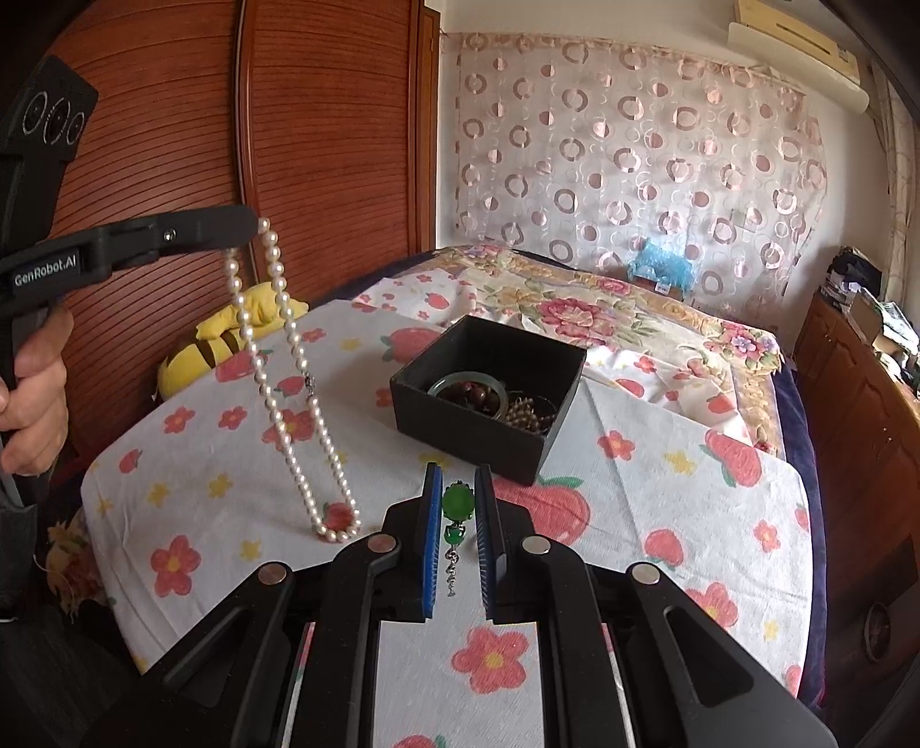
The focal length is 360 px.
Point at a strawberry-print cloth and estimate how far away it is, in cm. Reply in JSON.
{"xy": [631, 484], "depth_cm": 25.9}
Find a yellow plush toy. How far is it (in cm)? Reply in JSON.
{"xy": [215, 341], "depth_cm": 57.4}
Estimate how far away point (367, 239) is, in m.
1.164
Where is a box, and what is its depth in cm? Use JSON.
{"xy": [535, 365], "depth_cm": 33.1}
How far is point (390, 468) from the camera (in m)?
0.275
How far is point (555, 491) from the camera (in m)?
0.258
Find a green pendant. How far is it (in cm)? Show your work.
Pixel: (458, 502)
Opposite edges: (458, 481), (458, 521)
Size in pixels = 521 − 481 = 40 px
Physical size ≈ 1.3 cm
Distance = focal length × physical size ÷ size in pixels = 360 × 1.3 ÷ 40 = 11.7 cm
